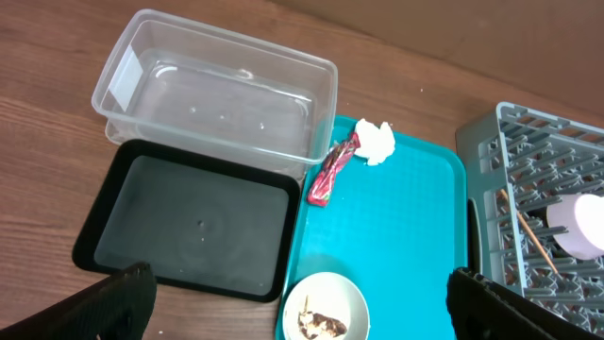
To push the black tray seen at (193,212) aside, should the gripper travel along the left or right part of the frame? left
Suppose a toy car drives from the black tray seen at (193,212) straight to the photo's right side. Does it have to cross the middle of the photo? yes
